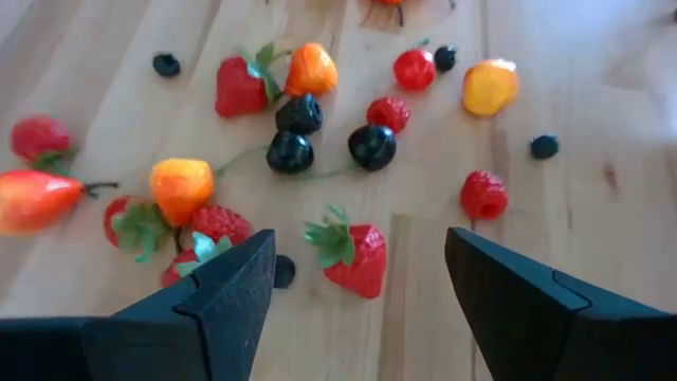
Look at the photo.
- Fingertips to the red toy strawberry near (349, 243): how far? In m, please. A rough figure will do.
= 0.04
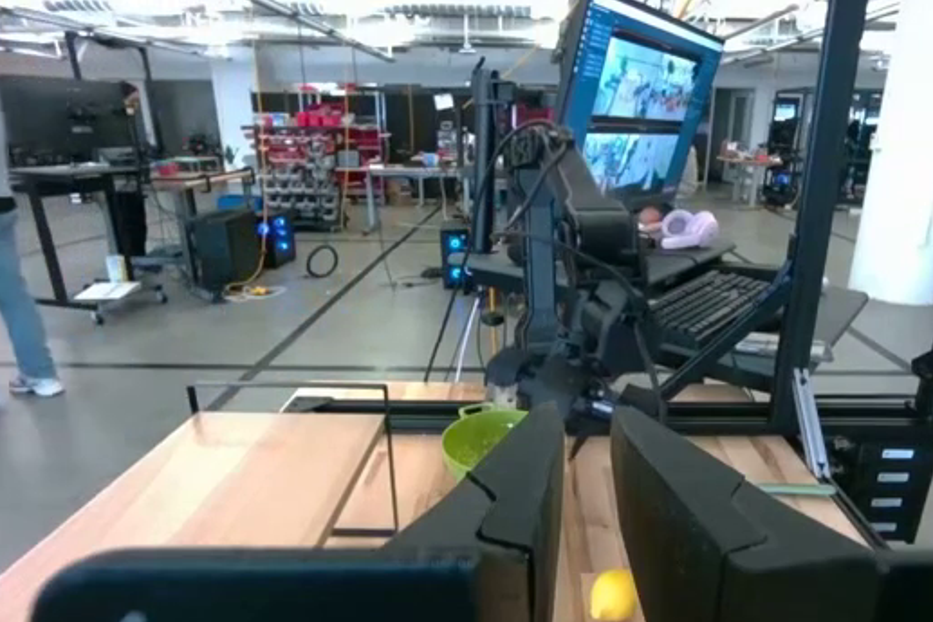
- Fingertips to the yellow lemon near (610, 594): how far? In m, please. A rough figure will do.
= 0.39
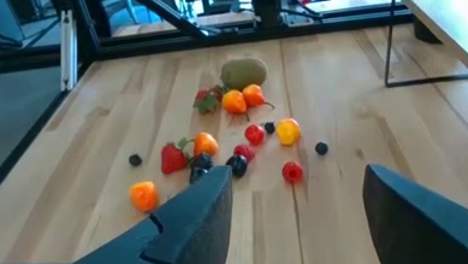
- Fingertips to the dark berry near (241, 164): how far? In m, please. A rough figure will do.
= 0.34
